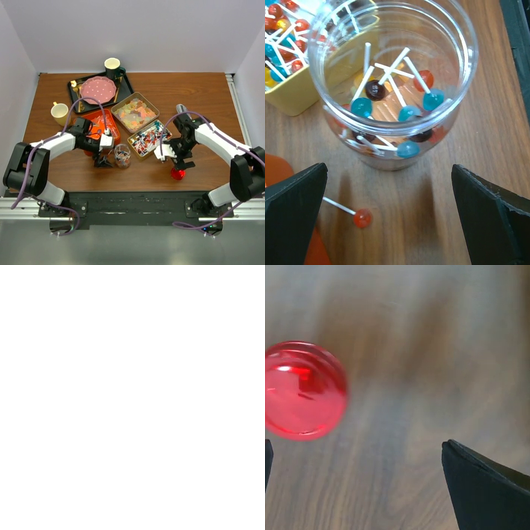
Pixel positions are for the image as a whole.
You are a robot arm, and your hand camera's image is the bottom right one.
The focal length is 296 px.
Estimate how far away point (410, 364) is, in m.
0.182
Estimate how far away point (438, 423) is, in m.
0.199
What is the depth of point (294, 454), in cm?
21.8
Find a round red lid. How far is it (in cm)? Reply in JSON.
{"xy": [296, 389], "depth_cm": 17.9}
